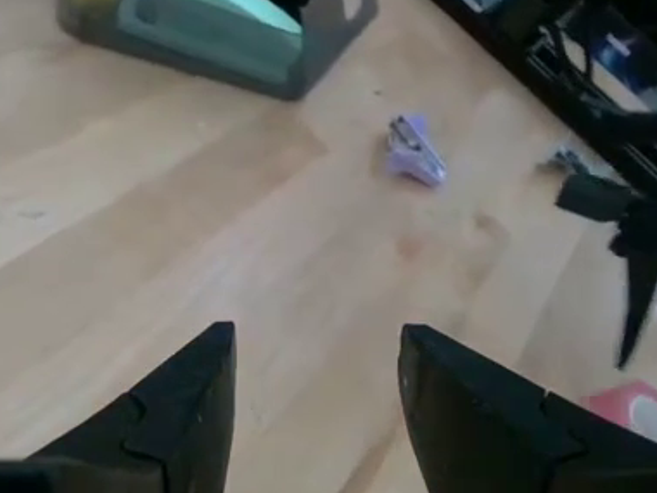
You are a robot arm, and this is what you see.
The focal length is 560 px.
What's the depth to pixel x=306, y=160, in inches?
14.9
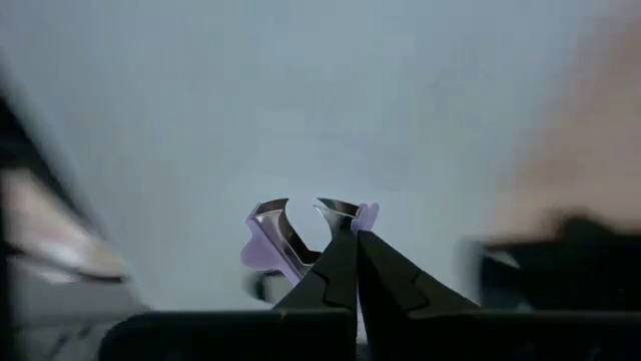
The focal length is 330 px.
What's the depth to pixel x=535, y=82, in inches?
5.1
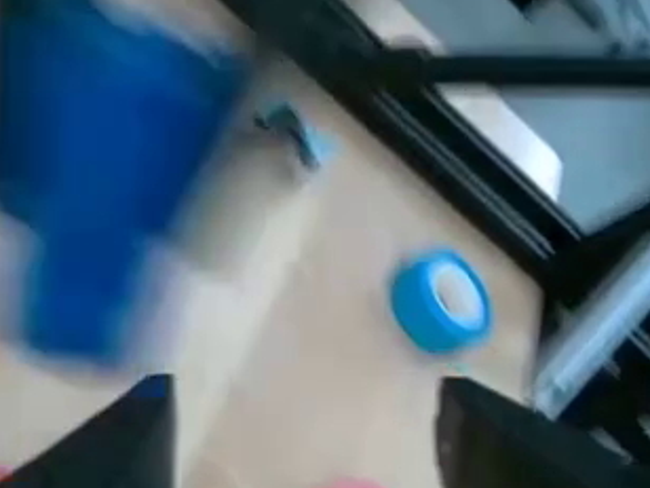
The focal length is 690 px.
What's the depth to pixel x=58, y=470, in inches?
2.7
